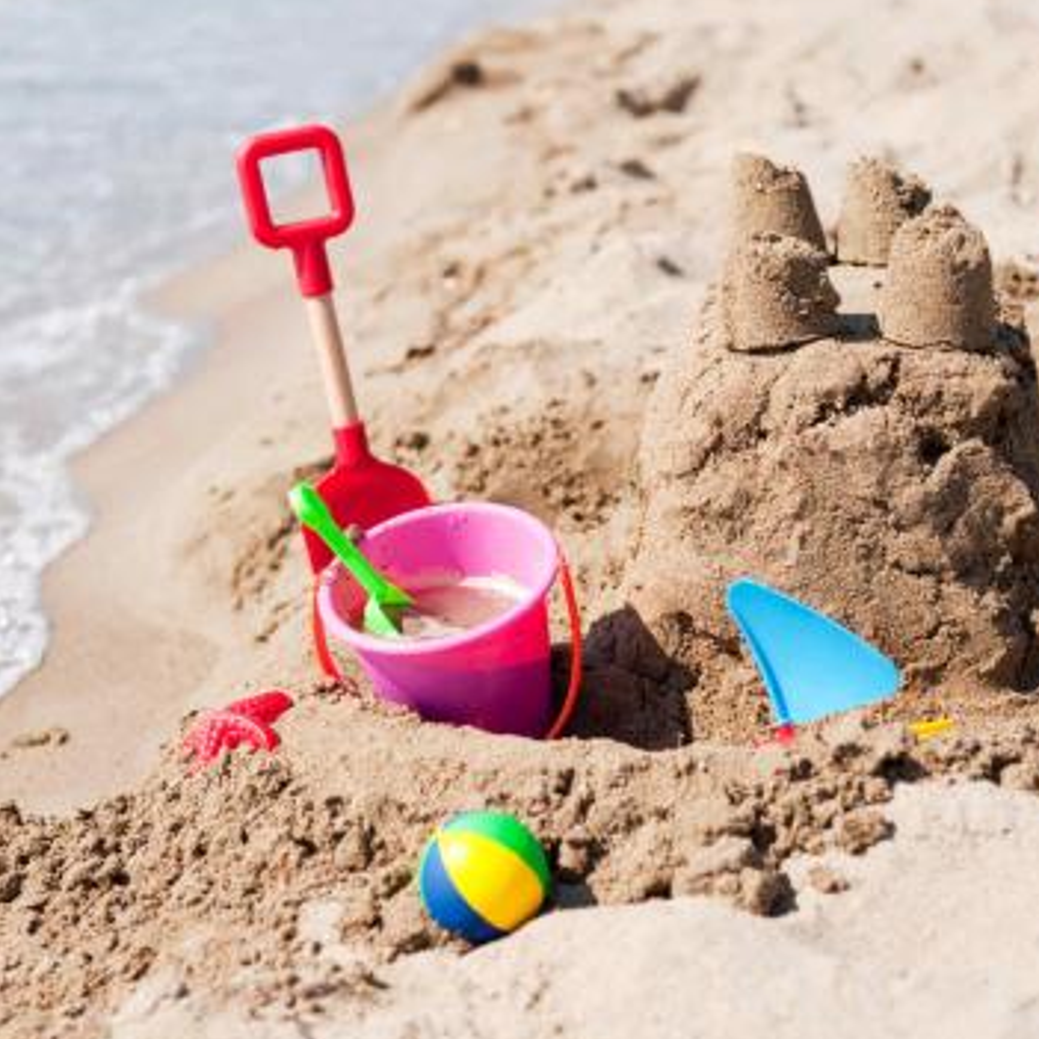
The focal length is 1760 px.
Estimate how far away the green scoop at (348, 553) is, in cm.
321.5
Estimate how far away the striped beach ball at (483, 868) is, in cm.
257.4
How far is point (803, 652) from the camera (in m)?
3.025
